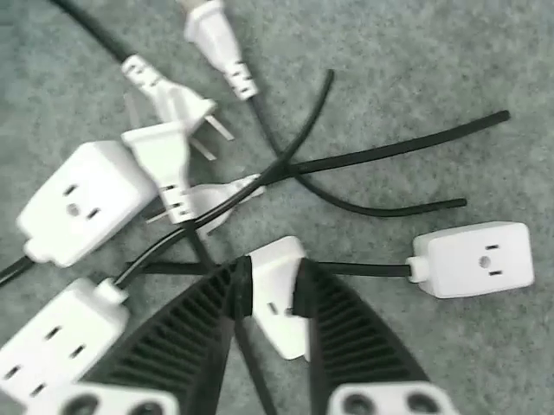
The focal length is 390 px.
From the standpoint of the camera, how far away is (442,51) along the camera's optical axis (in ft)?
0.639

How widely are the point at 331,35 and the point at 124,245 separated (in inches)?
5.42

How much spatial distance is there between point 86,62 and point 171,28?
0.040m

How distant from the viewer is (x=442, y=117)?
0.196m

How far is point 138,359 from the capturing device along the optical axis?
0.084 meters

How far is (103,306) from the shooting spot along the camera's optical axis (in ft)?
0.525

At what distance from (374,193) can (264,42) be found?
0.291 ft

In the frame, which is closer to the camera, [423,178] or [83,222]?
[83,222]

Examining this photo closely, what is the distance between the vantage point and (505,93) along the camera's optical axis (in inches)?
7.89

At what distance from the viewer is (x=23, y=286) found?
17.1cm

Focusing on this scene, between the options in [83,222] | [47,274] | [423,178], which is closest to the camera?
[83,222]

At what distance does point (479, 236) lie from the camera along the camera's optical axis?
179 mm

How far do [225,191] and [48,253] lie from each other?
75 mm

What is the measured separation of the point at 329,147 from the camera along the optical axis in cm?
18.8

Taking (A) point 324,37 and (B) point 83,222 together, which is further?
(A) point 324,37

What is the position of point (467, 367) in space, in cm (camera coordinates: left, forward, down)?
(-9.4, 20.2, 8.2)

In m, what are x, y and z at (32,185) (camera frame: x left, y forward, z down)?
(0.110, 0.170, -0.010)

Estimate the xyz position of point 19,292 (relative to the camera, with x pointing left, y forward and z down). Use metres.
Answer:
(0.116, 0.171, 0.037)

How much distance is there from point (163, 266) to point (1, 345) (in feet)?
0.257

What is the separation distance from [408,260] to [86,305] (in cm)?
14.2

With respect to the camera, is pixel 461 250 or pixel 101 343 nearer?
pixel 101 343

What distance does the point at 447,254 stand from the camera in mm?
178

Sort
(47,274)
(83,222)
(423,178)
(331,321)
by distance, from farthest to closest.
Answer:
(423,178), (47,274), (83,222), (331,321)
